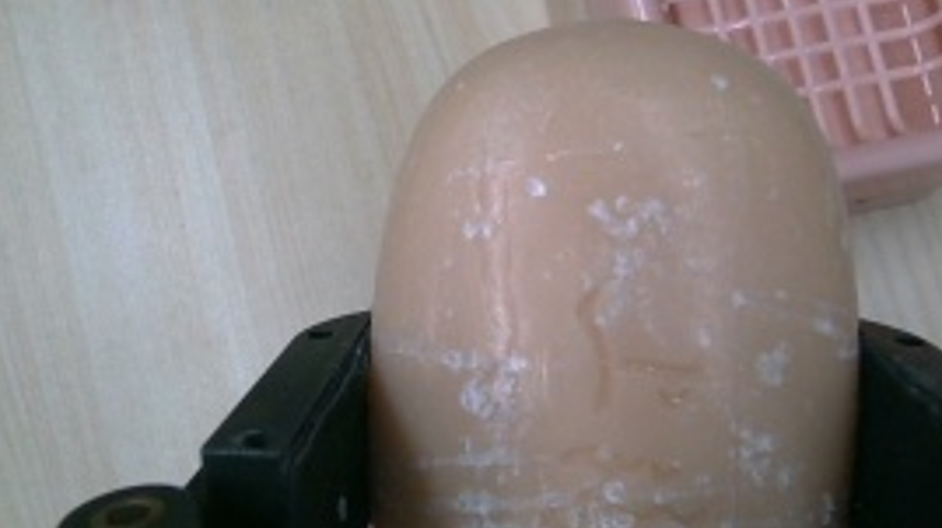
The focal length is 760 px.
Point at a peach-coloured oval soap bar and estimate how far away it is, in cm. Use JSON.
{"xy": [614, 389], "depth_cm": 7.1}
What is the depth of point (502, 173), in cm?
7.4
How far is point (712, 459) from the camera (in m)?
0.072
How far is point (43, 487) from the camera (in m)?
0.178
